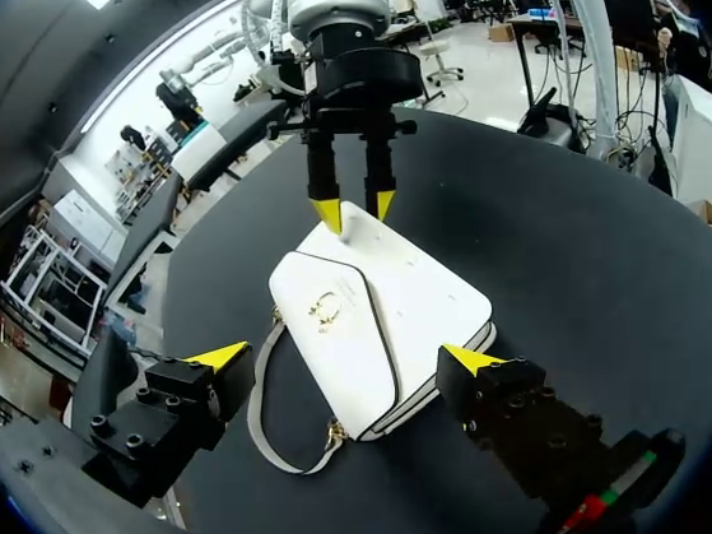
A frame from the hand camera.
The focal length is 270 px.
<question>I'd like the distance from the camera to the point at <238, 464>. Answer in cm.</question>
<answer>The point at <238, 464> sits 22.5cm from the camera.</answer>
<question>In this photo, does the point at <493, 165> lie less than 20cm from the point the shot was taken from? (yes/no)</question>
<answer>no</answer>
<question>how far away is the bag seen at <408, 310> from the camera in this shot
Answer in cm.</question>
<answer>The bag seen at <408, 310> appears at a camera distance of 18.9cm.</answer>
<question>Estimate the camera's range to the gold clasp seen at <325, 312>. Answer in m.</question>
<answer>The z-distance from the camera to the gold clasp seen at <325, 312> is 0.219m.</answer>
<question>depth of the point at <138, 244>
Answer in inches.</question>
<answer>Looking through the camera, the point at <138, 244> is about 45.5in away.</answer>
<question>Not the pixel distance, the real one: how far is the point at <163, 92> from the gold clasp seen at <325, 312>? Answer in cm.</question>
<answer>Straight-line distance, the point at <163, 92> to the gold clasp seen at <325, 312>: 465.6cm.</answer>
